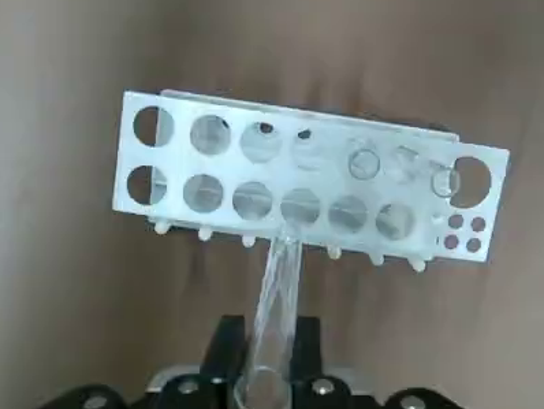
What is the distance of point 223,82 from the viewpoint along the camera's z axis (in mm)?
384

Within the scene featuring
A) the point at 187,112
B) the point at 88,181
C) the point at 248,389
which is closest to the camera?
the point at 248,389

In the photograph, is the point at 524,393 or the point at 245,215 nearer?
the point at 245,215

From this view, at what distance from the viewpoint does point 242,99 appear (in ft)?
1.267

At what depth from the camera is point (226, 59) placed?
14.96 inches

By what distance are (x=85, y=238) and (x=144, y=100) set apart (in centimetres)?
16.3

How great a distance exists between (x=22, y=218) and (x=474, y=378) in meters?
0.379

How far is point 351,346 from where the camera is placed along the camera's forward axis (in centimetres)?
43.0

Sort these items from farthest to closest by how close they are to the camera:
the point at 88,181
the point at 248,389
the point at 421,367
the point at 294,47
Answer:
the point at 421,367 > the point at 88,181 > the point at 294,47 > the point at 248,389

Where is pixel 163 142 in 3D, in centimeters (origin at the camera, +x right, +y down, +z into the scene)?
(-6.1, -3.5, 30.2)

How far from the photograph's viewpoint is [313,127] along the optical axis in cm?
29.3

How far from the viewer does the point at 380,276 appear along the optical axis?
0.415m

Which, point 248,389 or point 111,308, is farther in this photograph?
point 111,308

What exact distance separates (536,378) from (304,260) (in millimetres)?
219

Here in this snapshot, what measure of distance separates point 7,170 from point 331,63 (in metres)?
0.253

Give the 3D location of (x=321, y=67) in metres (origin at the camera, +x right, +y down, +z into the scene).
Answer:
(0.036, -0.099, 0.379)

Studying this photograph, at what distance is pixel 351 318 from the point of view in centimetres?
42.4

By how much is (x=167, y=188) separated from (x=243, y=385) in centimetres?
18.6

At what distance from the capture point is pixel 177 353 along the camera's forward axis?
0.434m

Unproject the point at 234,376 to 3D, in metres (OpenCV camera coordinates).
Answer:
(-0.009, 0.041, 0.130)

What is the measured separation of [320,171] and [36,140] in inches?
8.88

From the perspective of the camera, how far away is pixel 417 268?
33.3cm

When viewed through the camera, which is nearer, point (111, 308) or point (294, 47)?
point (294, 47)
